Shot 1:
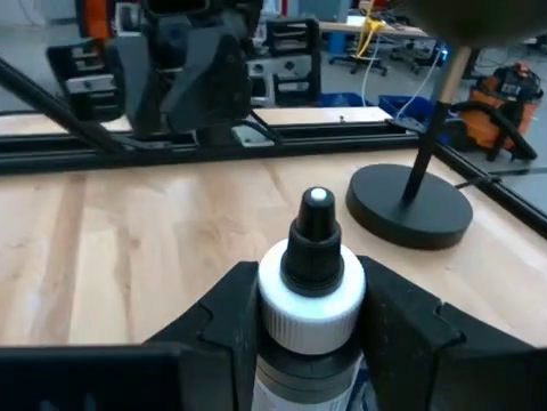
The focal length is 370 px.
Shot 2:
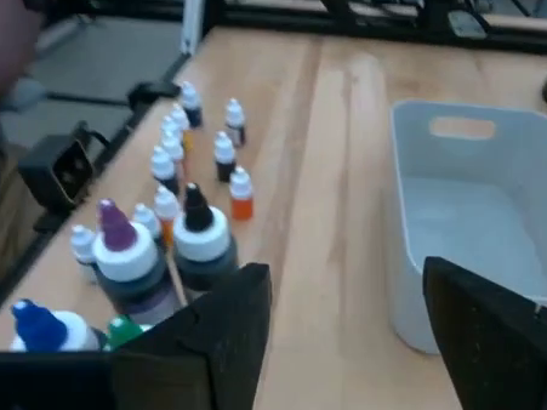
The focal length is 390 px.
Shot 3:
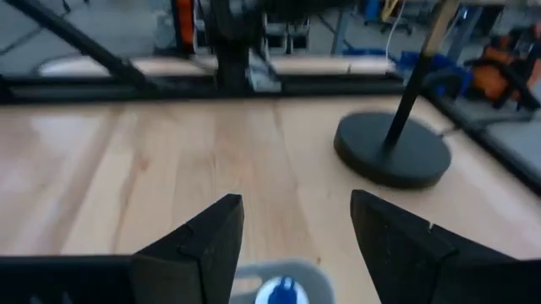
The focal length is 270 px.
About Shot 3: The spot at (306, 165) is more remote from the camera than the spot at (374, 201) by 10.6 inches.
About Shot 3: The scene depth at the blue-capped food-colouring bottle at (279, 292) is 4.9 inches.
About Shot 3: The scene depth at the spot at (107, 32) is 116.7 inches.
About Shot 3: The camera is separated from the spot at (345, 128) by 15.2 inches.
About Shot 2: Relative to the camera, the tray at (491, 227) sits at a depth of 12.8 inches.
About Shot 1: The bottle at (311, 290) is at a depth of 3.4 inches.
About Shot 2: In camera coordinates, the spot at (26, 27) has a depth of 25.9 inches.
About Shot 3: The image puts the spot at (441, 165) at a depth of 13.4 inches.
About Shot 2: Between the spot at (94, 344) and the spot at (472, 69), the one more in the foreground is the spot at (94, 344).
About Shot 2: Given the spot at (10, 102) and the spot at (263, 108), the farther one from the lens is the spot at (10, 102).
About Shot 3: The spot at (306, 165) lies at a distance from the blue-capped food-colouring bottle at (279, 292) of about 9.7 inches.
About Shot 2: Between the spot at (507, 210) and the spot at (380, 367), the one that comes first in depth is the spot at (380, 367).
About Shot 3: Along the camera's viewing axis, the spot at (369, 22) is 146.9 inches out.
